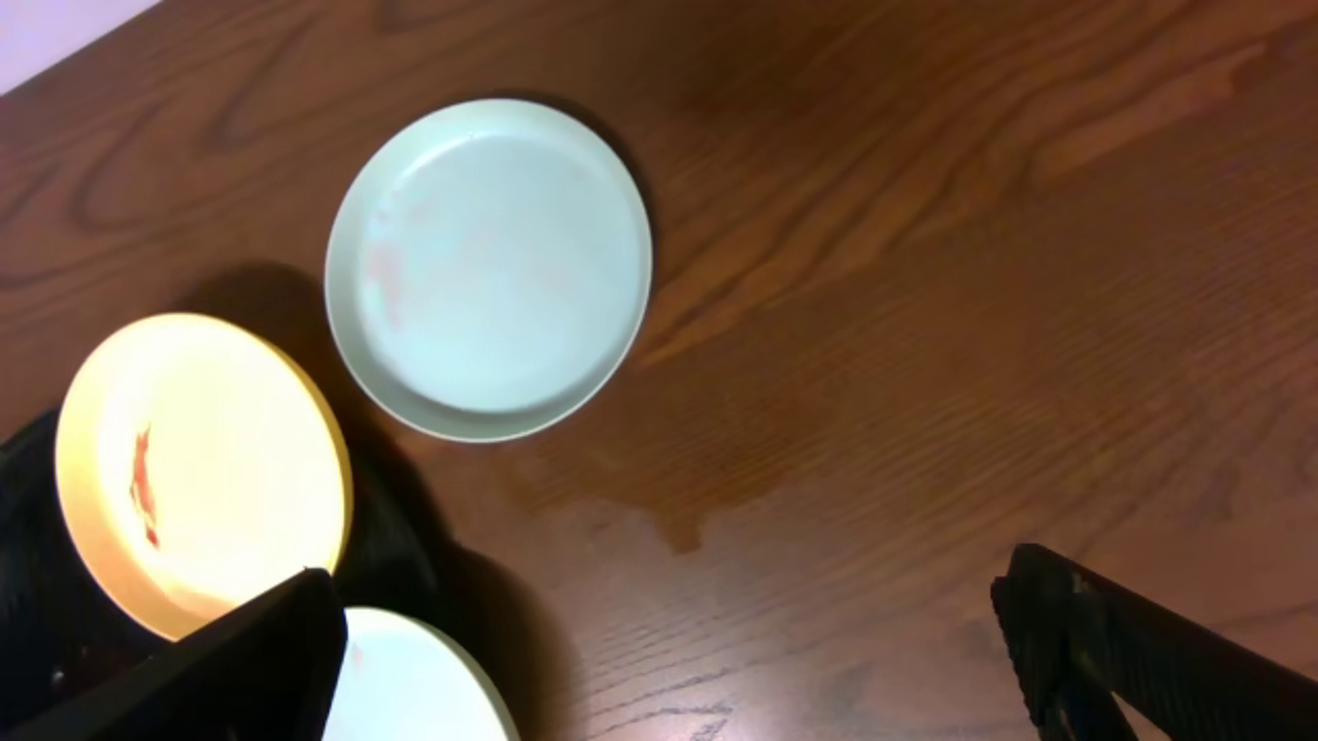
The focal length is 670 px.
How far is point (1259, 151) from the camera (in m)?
0.314
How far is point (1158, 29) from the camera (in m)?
0.325
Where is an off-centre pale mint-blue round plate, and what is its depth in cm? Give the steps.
Position in the image: (487, 264)
Edges: (367, 392), (610, 149)
Size in pixels = √((610 - 367)² + (392 - 149)²) = 344 px
True size ≈ 18.7 cm
Distance from the camera = focal length × true size / size in pixels = 670 × 18.7 / 344 = 36.4 cm
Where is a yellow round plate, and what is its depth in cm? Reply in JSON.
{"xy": [202, 480], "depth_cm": 38.6}
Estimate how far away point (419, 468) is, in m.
0.375
